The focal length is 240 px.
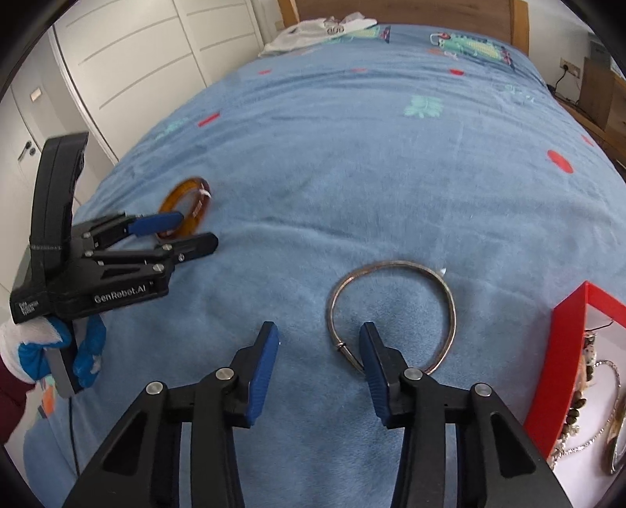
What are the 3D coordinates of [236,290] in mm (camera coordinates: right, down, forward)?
(-51, 15, 144)

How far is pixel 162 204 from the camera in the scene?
0.213 meters

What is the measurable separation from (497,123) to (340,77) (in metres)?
0.290

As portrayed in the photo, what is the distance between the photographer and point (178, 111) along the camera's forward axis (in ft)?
1.751

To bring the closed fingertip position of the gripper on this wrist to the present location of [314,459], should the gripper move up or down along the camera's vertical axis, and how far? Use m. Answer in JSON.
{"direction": "down", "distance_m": 0.053}

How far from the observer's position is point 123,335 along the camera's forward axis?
0.501 ft

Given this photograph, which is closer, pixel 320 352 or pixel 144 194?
pixel 320 352

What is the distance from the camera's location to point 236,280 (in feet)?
0.488

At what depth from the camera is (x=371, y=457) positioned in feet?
0.269

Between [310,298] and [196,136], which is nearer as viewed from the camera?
[310,298]

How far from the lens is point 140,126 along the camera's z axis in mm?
780

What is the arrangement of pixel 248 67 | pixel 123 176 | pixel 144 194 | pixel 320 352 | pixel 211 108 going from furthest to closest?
pixel 248 67 > pixel 211 108 > pixel 123 176 > pixel 144 194 > pixel 320 352

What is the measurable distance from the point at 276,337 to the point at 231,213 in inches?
4.52

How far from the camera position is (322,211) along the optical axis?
0.164m

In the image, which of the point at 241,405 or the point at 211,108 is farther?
the point at 211,108

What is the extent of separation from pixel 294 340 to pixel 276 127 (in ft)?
0.800

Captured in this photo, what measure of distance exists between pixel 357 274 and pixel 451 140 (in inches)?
7.19

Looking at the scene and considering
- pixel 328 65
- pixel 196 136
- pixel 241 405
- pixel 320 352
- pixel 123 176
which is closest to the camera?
pixel 241 405

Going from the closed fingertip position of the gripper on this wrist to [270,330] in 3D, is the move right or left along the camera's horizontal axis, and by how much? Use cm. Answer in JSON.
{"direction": "left", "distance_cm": 2.4}

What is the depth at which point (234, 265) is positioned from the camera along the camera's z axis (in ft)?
0.508

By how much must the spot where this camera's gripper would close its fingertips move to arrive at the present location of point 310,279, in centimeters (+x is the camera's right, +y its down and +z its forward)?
(-0.6, -2.9, 0.9)

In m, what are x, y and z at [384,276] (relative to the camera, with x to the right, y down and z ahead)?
(0.037, 0.005, 0.131)

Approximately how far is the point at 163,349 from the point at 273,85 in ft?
1.633

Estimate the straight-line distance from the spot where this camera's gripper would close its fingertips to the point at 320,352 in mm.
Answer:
15

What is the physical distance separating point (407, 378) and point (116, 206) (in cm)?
41.7

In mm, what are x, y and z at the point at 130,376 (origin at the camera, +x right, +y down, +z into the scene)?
(-148, 86, 131)

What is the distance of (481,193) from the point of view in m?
0.150
